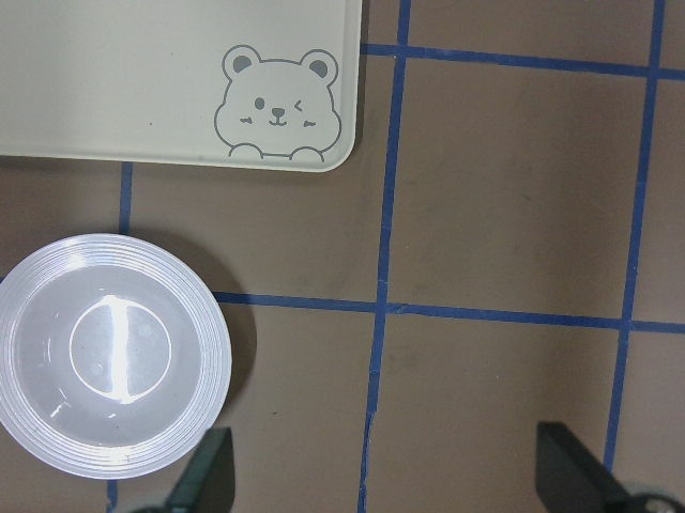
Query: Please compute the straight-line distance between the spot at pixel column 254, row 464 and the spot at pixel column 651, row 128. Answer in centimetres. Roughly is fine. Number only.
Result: 50
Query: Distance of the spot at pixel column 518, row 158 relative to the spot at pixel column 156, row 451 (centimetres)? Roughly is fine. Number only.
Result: 44
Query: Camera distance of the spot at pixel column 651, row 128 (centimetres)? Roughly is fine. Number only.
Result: 47
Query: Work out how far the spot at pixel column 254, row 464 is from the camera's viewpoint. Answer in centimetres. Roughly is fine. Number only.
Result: 48
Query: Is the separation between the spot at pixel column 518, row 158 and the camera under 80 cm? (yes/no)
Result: Yes.
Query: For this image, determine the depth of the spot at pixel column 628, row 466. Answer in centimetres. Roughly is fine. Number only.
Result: 49
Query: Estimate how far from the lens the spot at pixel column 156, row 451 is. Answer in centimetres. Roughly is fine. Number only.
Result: 46
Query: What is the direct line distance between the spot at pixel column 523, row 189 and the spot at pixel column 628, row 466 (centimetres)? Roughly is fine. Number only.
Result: 30
